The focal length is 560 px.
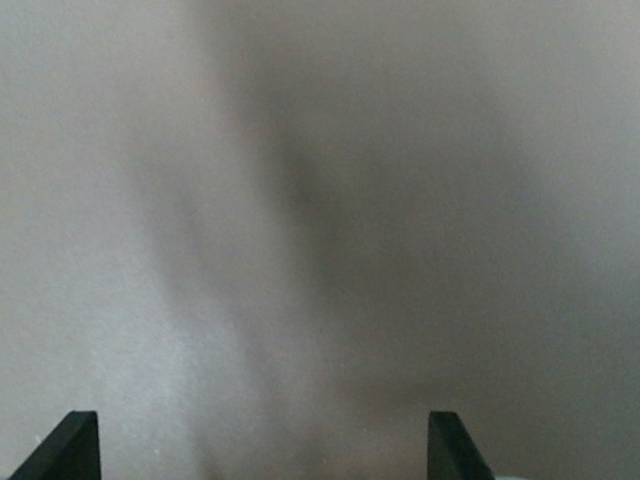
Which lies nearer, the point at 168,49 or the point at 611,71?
the point at 168,49

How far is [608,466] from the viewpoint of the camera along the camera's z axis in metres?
0.308

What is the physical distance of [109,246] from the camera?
27.7 cm

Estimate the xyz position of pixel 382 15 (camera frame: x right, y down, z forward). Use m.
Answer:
(0.033, -0.121, 0.296)

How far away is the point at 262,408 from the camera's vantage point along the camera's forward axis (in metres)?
0.286

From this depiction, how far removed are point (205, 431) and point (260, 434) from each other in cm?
2.7

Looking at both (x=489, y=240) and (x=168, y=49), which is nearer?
(x=168, y=49)

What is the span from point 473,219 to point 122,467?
8.61 inches

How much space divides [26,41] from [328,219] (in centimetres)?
17.8

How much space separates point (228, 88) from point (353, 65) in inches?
2.63

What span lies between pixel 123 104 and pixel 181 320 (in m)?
0.113

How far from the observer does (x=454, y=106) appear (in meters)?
0.301

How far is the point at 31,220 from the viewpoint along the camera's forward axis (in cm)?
27.2

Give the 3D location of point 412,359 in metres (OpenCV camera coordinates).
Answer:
(0.048, 0.062, 0.296)

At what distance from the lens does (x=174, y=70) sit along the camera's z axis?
0.925 feet

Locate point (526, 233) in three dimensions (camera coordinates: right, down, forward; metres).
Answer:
(0.111, -0.004, 0.304)

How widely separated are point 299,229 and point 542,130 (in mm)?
143

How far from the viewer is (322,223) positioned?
0.954 feet

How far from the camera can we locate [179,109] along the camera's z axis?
282 mm

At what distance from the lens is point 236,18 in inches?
11.27

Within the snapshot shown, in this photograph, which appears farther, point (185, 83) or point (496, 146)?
point (496, 146)
